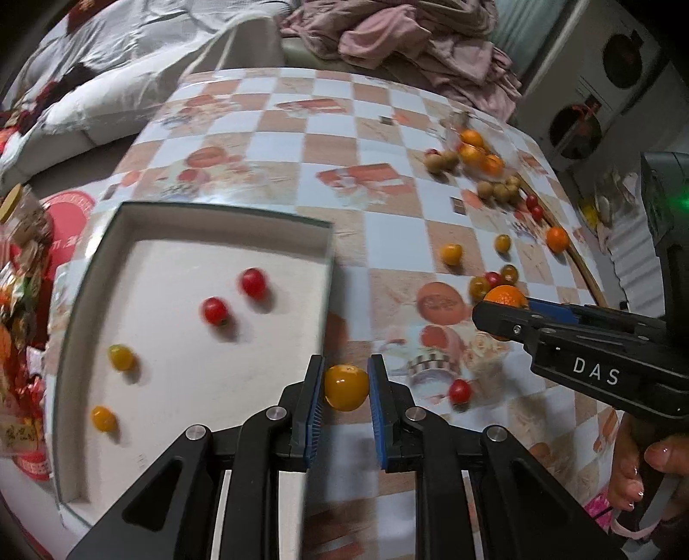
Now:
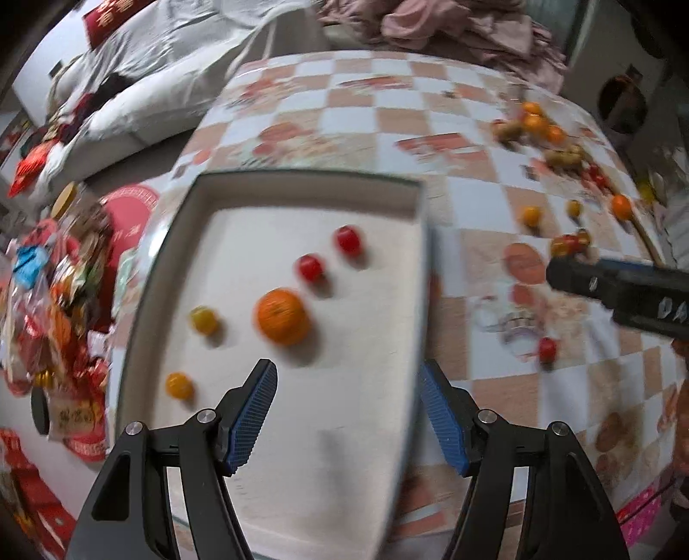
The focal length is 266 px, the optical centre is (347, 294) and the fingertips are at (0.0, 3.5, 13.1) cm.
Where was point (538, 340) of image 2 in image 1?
[451, 381]
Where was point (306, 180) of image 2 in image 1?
[218, 215]
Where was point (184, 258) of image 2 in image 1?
[108, 286]
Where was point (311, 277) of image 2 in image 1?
[214, 321]
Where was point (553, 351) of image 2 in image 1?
[467, 391]
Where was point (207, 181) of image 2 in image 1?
[130, 209]
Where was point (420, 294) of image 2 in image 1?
[319, 342]
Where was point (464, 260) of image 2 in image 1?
[374, 302]
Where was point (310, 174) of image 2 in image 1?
[221, 210]
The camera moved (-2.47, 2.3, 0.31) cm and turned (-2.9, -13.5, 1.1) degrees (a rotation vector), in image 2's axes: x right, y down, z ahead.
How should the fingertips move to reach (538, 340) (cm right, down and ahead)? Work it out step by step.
Same point in image 1: (451, 381)
Lens distortion: large, but it has little effect on this depth
With the camera's turn undone = (451, 381) rotated by (2.9, 13.5, -1.1) degrees = (532, 374)
Parallax in y = 374 − 340 = 34 px
Pixels from centre = 374 − 294 = 80 px
Depth = (focal length × move down − pixels from centre × move ahead) ÷ parallax = (266 × 2.3 − 80 × 0.31) ÷ 34 = (611.8 − 24.8) ÷ 34 = 587 ÷ 34 = 17.3 cm
Right of the camera ≈ 15.6 cm
Down from the camera ≈ 3.8 cm
Offset = (right, down, depth) − fingertips = (15.6, 3.8, 17.3) − (0.0, 3.5, 13.1) = (15.6, 0.3, 4.2) cm
Would closing now pinch that exact spot? no
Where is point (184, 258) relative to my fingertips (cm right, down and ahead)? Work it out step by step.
Same point in image 1: (108, 286)
Lens distortion: too large to triangulate
Estimated depth ≈ 21.3 cm
Right of the camera ≈ -15.1 cm
Down from the camera ≈ -3.3 cm
Offset = (right, down, depth) − fingertips = (-15.1, -3.3, 21.3) − (0.0, 3.5, 13.1) = (-15.1, -6.8, 8.2) cm
Would closing now pinch that exact spot? no
